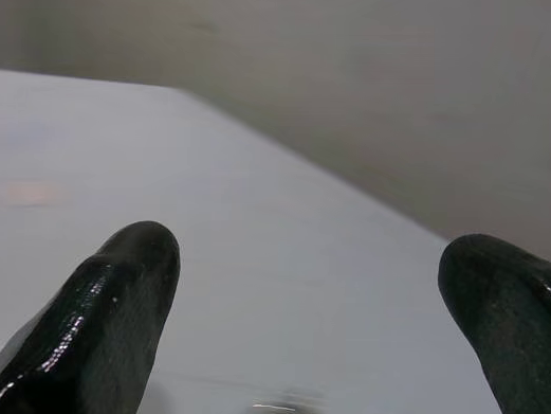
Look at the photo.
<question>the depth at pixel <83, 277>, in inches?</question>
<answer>2.7 in</answer>
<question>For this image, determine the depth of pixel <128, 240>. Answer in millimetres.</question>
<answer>87 mm</answer>
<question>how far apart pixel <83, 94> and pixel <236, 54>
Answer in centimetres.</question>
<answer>30.4 cm</answer>
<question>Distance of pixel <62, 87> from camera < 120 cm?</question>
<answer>yep</answer>
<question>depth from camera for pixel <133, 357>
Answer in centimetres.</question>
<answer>7.5 cm</answer>
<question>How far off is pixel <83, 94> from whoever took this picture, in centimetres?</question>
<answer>80.8 cm</answer>
